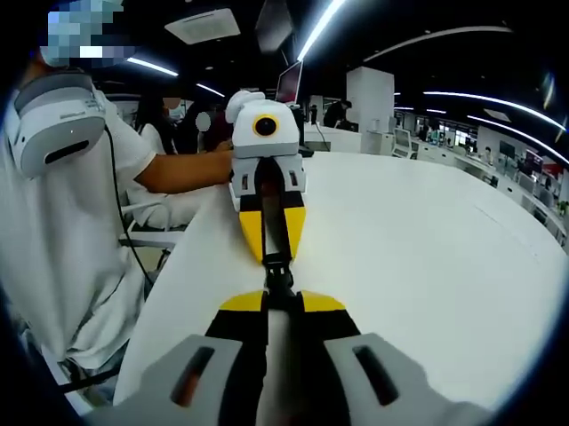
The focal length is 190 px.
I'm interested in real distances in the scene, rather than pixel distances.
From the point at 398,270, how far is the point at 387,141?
4.090 meters

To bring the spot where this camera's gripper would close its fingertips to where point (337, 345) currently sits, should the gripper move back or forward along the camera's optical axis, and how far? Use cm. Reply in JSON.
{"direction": "back", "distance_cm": 7.0}

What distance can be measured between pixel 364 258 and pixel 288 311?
9.4 cm

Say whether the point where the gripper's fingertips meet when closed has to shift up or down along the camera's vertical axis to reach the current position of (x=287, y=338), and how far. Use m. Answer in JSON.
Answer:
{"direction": "down", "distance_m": 0.024}

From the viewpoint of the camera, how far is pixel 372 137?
3.999m

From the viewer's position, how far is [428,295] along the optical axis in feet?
0.392

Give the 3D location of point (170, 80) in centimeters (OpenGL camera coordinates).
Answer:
(-319.3, 379.5, -351.4)

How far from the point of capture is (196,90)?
445.5 cm

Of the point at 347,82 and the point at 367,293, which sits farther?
the point at 347,82

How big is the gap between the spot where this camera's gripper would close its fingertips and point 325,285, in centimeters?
2.8

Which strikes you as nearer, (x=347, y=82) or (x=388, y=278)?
(x=388, y=278)

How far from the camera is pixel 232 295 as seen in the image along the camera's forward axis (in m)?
0.132

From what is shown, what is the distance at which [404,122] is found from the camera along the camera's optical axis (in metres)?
4.481

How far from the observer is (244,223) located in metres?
0.175

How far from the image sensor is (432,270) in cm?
14.7

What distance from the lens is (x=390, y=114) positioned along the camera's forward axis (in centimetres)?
390.5

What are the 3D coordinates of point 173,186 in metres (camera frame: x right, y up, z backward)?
(-0.234, 0.061, -0.348)

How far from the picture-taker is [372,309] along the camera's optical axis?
0.119m

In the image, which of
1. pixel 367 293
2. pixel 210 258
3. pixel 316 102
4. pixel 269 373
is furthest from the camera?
pixel 316 102

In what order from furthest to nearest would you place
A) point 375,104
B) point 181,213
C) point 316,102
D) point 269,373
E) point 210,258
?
1. point 316,102
2. point 375,104
3. point 181,213
4. point 210,258
5. point 269,373

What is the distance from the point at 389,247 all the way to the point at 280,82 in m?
1.139

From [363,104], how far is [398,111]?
5.841 ft

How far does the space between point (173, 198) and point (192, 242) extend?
2.316ft

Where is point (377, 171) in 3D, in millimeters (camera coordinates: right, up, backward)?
(269, 126, -488)

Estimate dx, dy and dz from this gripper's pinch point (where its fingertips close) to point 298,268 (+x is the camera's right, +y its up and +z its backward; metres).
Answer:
(0.001, 0.008, -0.034)

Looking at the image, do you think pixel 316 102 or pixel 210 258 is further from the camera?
pixel 316 102

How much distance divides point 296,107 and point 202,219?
0.753 metres
